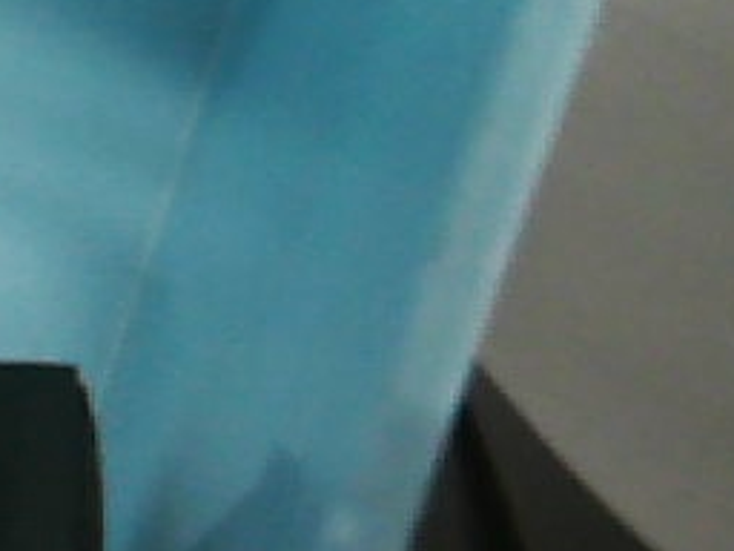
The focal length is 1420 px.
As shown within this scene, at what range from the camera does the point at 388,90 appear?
112mm

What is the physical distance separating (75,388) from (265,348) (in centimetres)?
2.0

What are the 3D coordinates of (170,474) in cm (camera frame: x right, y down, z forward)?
(-1.9, 1.9, 13.8)

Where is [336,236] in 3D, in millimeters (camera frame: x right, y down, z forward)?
(-2, -3, 112)

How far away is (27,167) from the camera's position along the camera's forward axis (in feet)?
0.61

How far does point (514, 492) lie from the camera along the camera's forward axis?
9.3 centimetres

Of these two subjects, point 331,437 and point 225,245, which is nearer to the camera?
point 331,437

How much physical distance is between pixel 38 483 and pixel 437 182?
0.108ft

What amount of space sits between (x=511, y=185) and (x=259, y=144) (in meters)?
0.08

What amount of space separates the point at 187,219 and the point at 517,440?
8.9cm

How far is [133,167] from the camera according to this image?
0.19m

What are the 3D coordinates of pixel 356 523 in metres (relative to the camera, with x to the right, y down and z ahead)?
(-0.001, 0.014, 0.082)

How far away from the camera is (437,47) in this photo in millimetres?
101

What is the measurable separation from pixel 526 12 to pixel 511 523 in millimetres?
30

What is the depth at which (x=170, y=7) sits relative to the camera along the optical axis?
7.43 inches

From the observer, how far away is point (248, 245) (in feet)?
0.48

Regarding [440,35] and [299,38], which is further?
[299,38]

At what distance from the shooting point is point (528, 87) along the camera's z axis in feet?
0.27

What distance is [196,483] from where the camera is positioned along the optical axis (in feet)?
0.41
